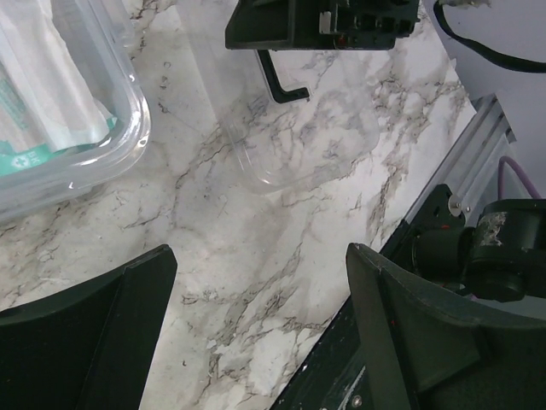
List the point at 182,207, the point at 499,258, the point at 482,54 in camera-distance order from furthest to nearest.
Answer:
1. the point at 482,54
2. the point at 499,258
3. the point at 182,207

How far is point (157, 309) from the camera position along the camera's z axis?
0.415 ft

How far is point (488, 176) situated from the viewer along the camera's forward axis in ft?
1.66

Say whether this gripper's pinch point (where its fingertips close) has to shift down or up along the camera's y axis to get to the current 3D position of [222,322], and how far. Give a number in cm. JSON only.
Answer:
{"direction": "down", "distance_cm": 7.3}

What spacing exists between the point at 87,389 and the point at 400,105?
16.67 inches

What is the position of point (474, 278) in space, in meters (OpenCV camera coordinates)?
(0.184, 0.063, 0.306)

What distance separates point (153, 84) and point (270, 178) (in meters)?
0.12

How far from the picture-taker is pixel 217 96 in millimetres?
283

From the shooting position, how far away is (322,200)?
13.22 inches

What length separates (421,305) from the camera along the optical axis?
0.08 m

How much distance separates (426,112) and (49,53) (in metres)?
0.43

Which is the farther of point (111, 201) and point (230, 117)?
point (230, 117)

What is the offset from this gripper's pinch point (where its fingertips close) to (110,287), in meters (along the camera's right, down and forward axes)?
(-0.039, 0.003, -0.056)

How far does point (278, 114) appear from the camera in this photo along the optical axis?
315mm

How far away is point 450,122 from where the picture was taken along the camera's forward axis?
46.8cm

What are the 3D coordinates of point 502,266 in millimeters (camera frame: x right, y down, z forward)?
(193, 48, 283)

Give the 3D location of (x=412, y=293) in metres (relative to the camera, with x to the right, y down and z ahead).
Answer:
(0.036, 0.022, 0.088)

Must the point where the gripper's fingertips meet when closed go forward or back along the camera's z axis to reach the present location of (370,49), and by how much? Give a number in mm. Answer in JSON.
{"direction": "forward", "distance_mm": 31}

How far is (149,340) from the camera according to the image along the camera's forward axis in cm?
11.9

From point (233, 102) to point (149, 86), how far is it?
7.0 centimetres

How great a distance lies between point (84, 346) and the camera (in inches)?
3.08

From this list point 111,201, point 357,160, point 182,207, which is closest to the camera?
point 111,201

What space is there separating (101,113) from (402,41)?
412 millimetres

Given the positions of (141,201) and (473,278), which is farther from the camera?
(473,278)

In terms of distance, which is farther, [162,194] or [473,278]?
[473,278]

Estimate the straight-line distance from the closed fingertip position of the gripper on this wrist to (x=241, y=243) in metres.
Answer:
0.14

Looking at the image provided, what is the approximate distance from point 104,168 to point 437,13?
52.9 cm
